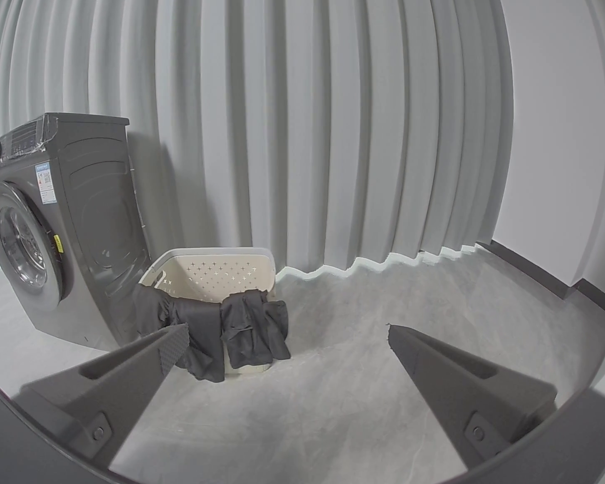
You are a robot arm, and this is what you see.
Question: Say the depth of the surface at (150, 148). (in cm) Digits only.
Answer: 79.6

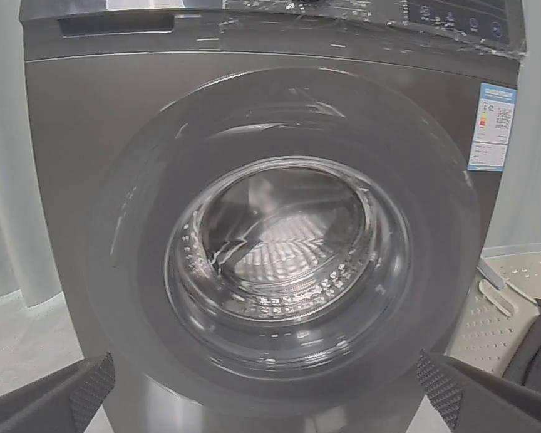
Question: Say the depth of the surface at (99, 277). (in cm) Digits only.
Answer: 33.7

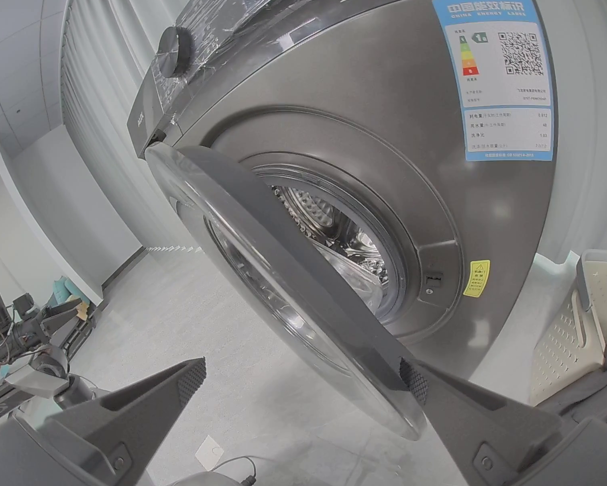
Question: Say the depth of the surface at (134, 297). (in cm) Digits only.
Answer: 176.3

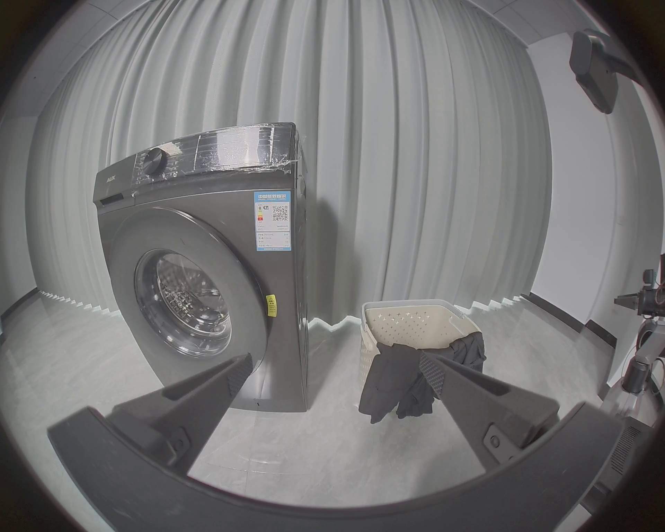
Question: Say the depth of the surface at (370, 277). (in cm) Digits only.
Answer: 98.7

